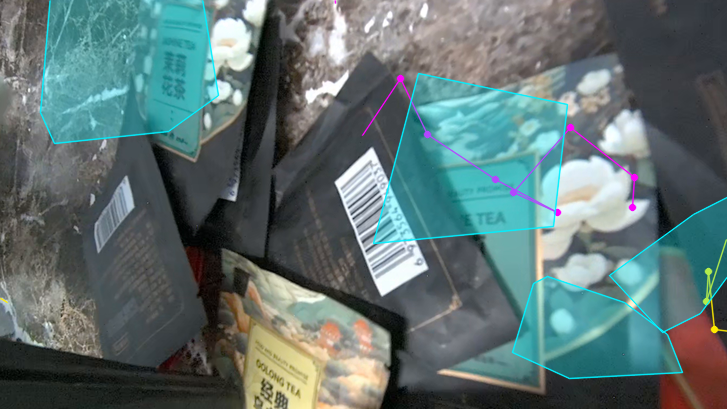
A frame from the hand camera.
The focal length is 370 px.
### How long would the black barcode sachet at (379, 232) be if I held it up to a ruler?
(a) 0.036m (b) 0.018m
a

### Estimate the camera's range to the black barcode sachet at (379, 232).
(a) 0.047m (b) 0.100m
b

